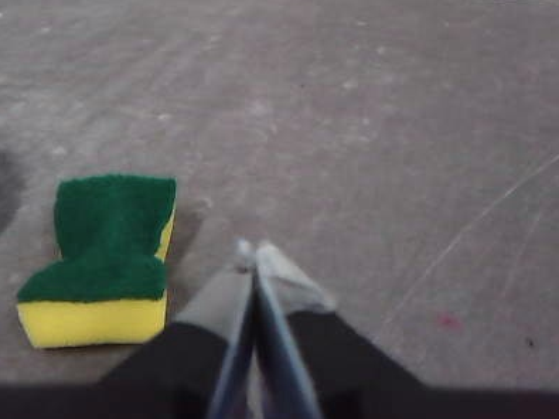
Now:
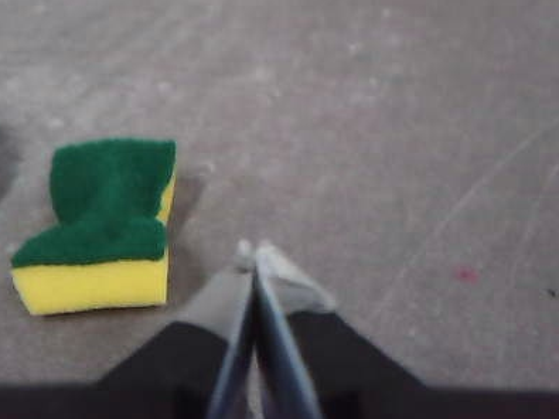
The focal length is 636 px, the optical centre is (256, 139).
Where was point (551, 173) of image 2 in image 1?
[533, 222]
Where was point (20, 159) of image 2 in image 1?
[24, 187]
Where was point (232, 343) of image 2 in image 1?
on the gripper
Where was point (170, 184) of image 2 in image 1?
[169, 221]
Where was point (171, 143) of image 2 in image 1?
[172, 181]
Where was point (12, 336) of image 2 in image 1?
[14, 368]
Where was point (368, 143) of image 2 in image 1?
[360, 184]
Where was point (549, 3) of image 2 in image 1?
[538, 47]
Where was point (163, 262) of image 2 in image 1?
[162, 301]
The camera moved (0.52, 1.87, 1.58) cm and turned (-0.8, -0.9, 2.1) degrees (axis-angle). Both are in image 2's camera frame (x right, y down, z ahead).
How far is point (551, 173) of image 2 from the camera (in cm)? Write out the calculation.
Match in image 1: (533, 222)
Lens distortion: small
With the camera's turn undone = (533, 222) rotated by (0.8, 0.9, -2.1) degrees = (547, 203)
Shift in y = 203 - 173 = 30 px
Pixels from centre = 203 - 139 = 64 px
Depth = (focal length × move down - pixels from centre × move ahead) / shift = (636 × 1.87 - 64 × 1.58) / 30 = (1189.32 - 101.12) / 30 = 1088.2 / 30 = 36.3 cm
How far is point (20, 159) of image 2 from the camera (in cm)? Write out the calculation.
Match in image 1: (24, 187)
Lens distortion: small
With the camera's turn undone = (24, 187) rotated by (0.8, 0.9, -2.1) degrees = (37, 186)
Shift in y = 186 - 159 = 27 px
Pixels from centre = 186 - 139 = 47 px
Depth = (focal length × move down - pixels from centre × move ahead) / shift = (636 × 1.87 - 47 × 1.58) / 27 = (1189.32 - 74.26) / 27 = 1115.06 / 27 = 41.3 cm
